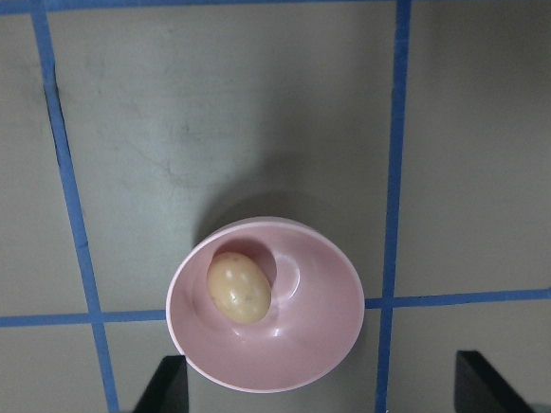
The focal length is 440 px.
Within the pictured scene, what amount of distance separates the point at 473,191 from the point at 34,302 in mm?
363

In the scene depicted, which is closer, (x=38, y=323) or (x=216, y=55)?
(x=216, y=55)

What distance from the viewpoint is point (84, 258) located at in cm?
34.9

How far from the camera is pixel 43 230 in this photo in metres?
0.341

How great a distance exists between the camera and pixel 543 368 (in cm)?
39.6

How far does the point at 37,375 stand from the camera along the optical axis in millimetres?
384

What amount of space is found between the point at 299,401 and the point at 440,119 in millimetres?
274

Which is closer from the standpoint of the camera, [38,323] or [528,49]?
[528,49]

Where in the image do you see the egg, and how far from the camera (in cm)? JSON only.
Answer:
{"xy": [238, 286], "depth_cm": 32.0}

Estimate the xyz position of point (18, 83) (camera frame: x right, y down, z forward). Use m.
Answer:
(-0.177, -0.085, 0.304)

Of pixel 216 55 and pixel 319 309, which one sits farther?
pixel 319 309

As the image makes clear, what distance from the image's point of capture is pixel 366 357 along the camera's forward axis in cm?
38.7

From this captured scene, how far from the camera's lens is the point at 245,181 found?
0.332 metres

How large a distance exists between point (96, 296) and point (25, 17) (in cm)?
21.2

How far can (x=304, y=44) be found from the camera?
30.0 centimetres

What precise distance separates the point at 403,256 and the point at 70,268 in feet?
0.876

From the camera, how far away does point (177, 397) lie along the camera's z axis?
0.440 ft

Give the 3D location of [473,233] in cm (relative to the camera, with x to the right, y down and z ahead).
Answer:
(16.0, 2.2, 35.0)
